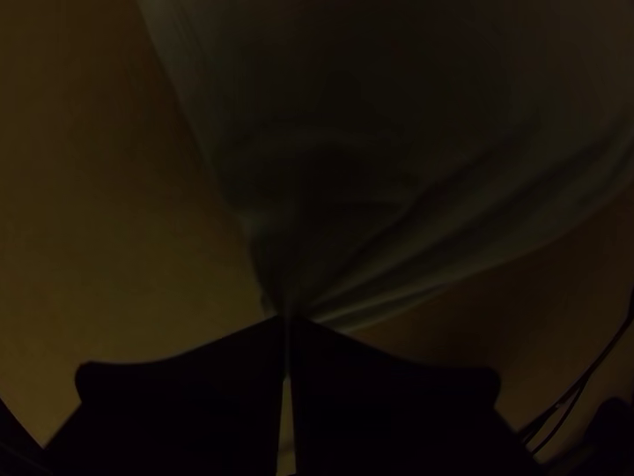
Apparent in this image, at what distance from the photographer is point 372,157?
117 millimetres

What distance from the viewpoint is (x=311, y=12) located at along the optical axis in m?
0.10

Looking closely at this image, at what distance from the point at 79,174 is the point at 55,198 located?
0.80 inches

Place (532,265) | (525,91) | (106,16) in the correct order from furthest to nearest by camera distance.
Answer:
(532,265)
(525,91)
(106,16)

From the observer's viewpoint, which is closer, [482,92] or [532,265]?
[482,92]

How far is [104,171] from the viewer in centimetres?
10.8

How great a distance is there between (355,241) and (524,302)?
0.404ft

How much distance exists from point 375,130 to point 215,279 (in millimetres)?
91

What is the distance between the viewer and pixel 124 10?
0.09m

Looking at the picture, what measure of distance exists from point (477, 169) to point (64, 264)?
0.20 m

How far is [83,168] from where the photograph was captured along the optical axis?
0.347 feet

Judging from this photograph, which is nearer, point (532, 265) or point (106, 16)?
point (106, 16)

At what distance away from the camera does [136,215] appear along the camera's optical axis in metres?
0.11

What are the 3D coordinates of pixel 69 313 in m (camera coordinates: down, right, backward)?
(0.040, -0.128, -0.116)

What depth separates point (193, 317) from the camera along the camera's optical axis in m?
0.13

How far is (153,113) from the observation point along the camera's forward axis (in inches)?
4.21

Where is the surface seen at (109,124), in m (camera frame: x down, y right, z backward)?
(-0.051, -0.090, -0.104)

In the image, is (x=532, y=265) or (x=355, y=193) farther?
(x=532, y=265)

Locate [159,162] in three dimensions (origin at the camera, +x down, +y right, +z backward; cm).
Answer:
(-3.2, -6.4, -11.2)

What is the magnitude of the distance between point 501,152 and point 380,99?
0.06 m

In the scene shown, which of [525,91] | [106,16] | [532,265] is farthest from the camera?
[532,265]

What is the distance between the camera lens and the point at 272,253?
11.9 centimetres

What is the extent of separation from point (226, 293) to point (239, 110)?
0.08 meters
